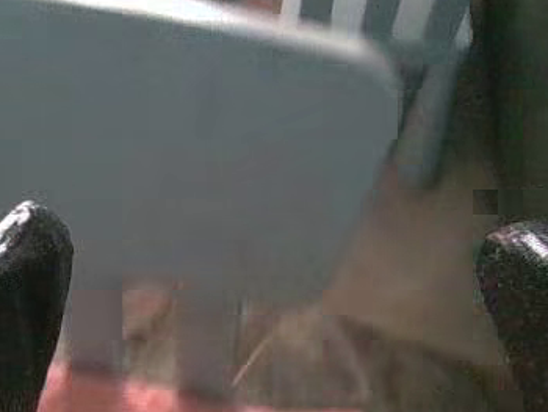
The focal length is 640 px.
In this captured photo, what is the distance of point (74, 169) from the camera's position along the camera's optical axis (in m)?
0.370

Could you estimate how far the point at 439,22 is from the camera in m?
0.912

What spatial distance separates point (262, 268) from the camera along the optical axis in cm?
39.4

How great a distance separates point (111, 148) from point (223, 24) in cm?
9.7

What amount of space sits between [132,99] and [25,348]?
0.887 feet

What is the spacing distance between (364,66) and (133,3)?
12.1 centimetres

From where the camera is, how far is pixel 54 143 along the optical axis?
0.361 metres

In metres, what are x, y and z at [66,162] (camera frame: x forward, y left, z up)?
(0.368, 0.123, 0.026)

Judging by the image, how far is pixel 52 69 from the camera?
333 millimetres

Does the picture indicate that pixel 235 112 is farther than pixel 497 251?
Yes

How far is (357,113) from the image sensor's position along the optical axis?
322 millimetres

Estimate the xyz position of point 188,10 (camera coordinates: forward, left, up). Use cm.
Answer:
(32.4, 4.4, 10.1)

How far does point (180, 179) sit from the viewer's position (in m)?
0.362

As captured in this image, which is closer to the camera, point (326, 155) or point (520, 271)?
point (520, 271)

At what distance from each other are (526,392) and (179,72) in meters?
0.263

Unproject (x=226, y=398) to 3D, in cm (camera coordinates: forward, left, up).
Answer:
(47.9, 3.6, -14.5)

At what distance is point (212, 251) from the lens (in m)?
0.393

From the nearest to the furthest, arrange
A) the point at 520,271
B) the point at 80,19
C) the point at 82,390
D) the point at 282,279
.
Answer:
the point at 520,271
the point at 80,19
the point at 282,279
the point at 82,390

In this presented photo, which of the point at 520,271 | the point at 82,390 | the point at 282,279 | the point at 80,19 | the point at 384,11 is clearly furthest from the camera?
the point at 384,11

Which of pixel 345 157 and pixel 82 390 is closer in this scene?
pixel 345 157

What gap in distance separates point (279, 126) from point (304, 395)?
24.39 inches

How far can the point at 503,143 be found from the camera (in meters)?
0.926
